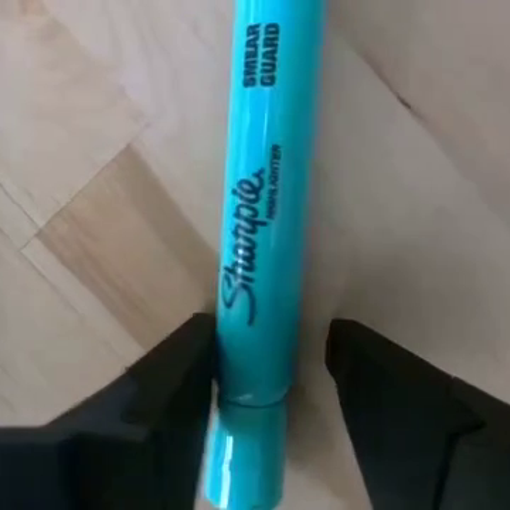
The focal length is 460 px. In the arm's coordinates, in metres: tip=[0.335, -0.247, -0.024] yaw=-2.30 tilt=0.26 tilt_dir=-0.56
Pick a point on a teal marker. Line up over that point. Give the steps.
Teal marker: at (276, 23)
Going straight down, the gripper lands at: (283, 338)
Offset right in the picture ≈ -0.002 m
Offset up in the picture ≈ 0.064 m
Picture right, in the arm's axes = (cos(yaw), sin(yaw)) = (cos(-2.30), sin(-2.30)) = (-0.666, -0.746)
Picture up, in the arm's axes = (-sin(yaw), cos(yaw)) = (0.746, -0.666)
Move = offset right × picture right + offset up × picture up = -0.002 × (-0.666, -0.746) + 0.064 × (0.746, -0.666) = (0.049, -0.041) m
Target = tip + move = (0.335, -0.247) + (0.049, -0.041) = (0.384, -0.288) m
Distance to move = √(0.049² + (-0.041)²) = 0.064 m
Lined up to begin with (within 0.02 m)? 0.064 ≥ 0.02, so no
